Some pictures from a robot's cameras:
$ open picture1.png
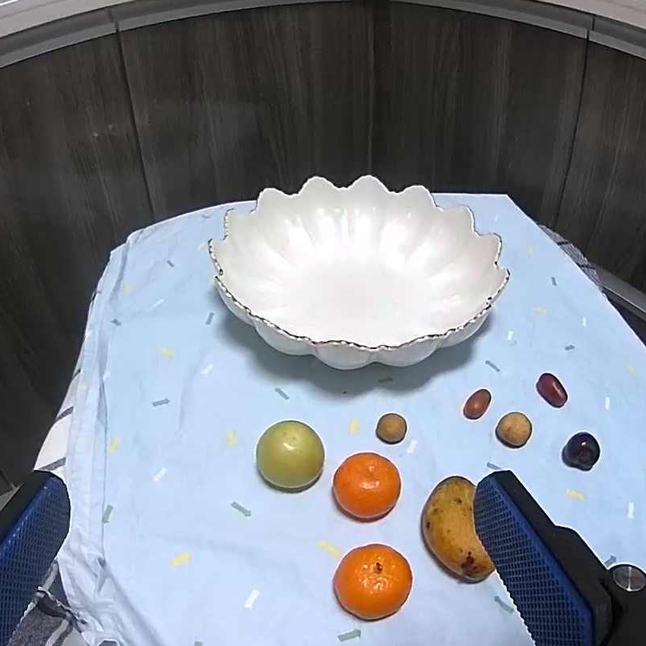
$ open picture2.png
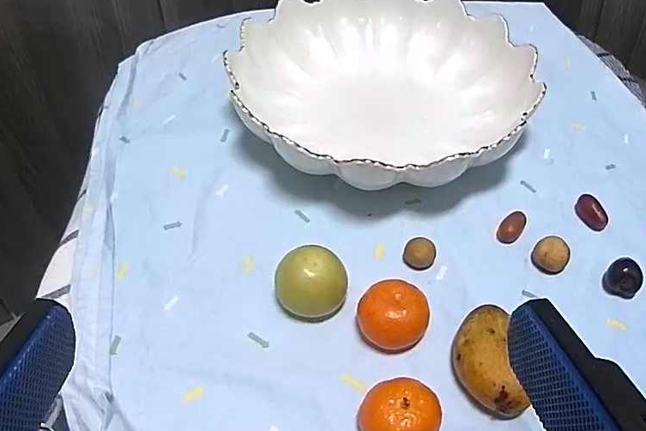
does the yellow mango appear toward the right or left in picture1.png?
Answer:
right
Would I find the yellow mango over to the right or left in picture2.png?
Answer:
right
